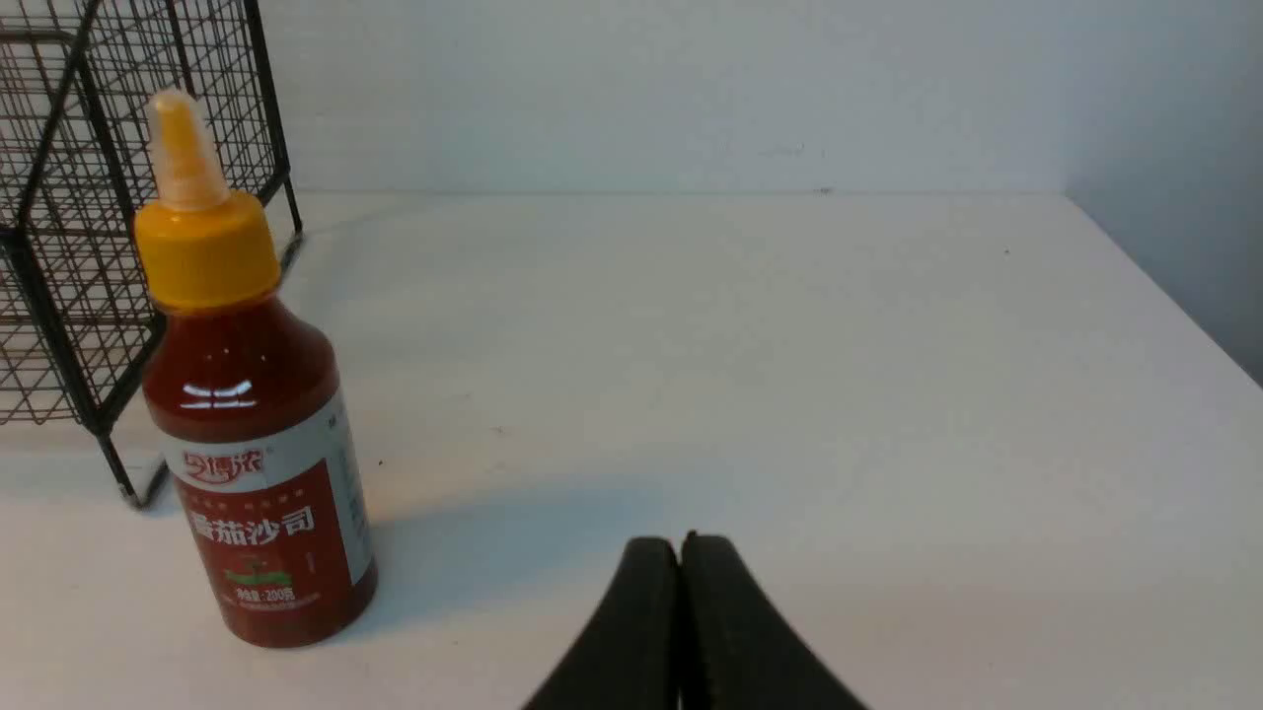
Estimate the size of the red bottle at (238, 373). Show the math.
True span ≈ 17.0 cm
Endpoints: (151, 105), (325, 637)
Span in pixels = √((325 − 151)² + (637 − 105)²) = 560 px
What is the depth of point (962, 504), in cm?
35.8
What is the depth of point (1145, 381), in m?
0.429
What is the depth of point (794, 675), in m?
0.081
